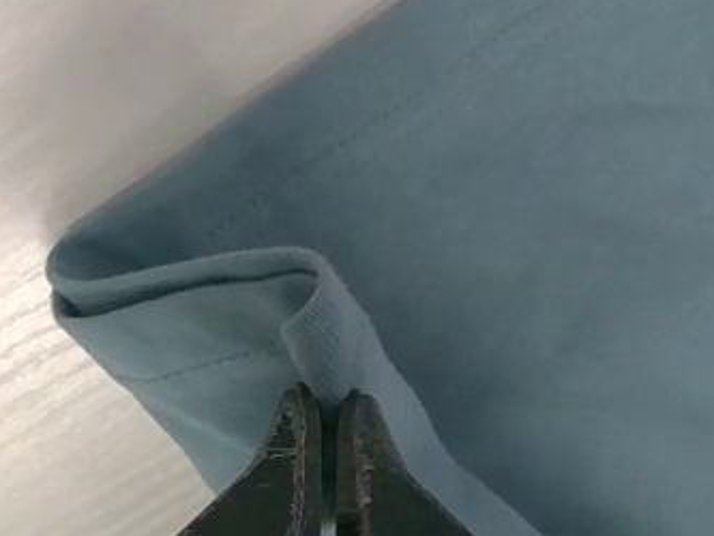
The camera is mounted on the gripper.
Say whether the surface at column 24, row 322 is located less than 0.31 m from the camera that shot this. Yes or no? Yes
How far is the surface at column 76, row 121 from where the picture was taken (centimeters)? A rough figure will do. 17 cm
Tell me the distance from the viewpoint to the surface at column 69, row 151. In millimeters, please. 175 mm
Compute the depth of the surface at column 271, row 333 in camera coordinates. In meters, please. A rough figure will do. 0.18 m
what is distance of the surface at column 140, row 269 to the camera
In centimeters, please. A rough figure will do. 19 cm
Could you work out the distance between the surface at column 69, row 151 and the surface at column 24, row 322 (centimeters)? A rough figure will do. 4 cm
